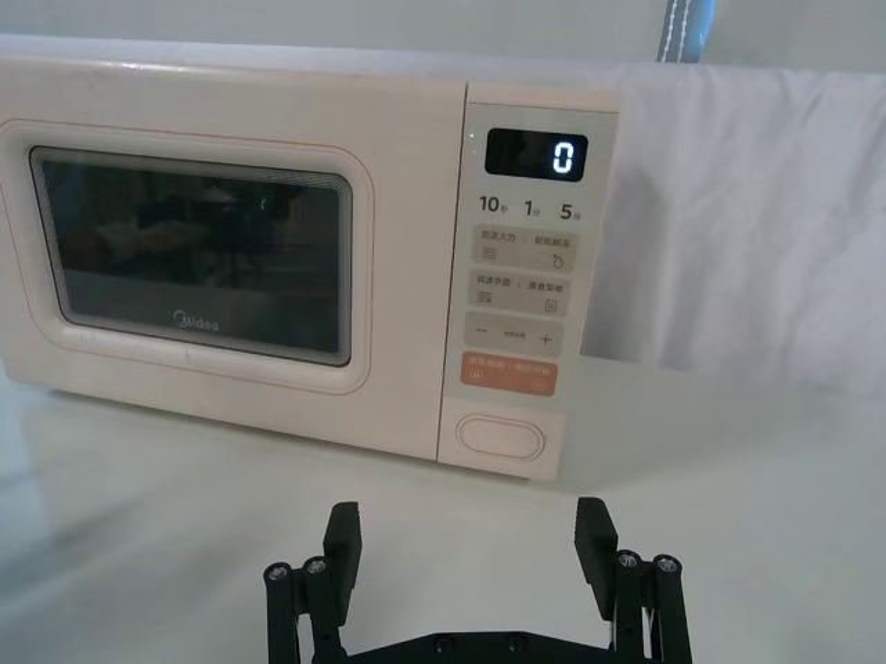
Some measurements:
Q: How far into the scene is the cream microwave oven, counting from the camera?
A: 33.0 centimeters
